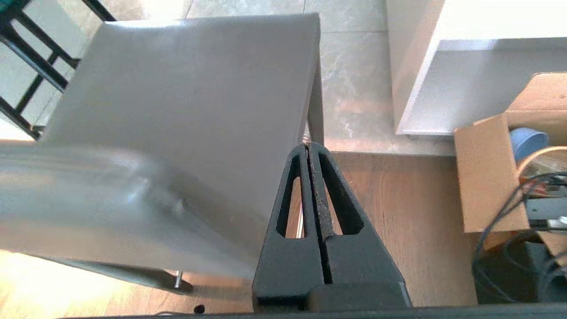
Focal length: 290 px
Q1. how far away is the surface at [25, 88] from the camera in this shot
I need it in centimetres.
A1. 117.6

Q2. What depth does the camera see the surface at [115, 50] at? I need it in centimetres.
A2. 50.4

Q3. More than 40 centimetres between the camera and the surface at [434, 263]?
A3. Yes

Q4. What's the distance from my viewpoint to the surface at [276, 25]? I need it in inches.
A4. 18.3

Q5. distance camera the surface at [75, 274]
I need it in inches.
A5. 36.3

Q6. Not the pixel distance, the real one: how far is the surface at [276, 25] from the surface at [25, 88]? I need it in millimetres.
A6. 1287

